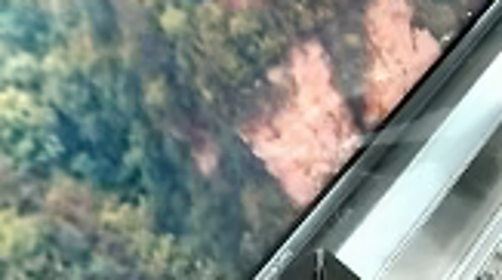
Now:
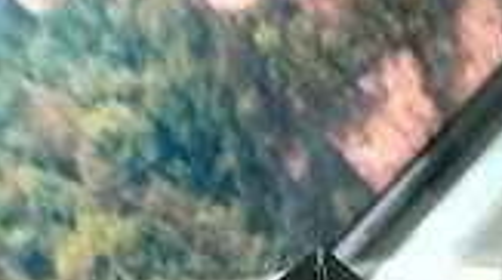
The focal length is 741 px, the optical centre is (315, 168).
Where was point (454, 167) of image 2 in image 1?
[373, 184]
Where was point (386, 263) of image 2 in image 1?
hidden
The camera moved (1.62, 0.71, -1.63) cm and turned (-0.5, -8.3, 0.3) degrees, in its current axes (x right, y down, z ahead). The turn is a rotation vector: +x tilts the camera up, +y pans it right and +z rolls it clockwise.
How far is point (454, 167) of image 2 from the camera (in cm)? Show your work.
In image 1: (373, 184)
Lens distortion: small
Corrected for the turn = (373, 184) rotated by (0.5, 8.3, -0.3) degrees = (483, 177)
Disparity in x = 483 − 454 = 29 px
Pixels from centre = 483 − 315 = 168 px
Depth = (focal length × move right − pixels from centre × move ahead) / disparity = (741 × 1.62 − 168 × (-1.63)) / 29 = (1200.42 − (-273.84)) / 29 = 1474.26 / 29 = 50.8 cm
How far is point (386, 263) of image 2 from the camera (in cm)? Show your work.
In image 1: hidden, so can't triangulate
Depth by eye ≈ 48.6 cm
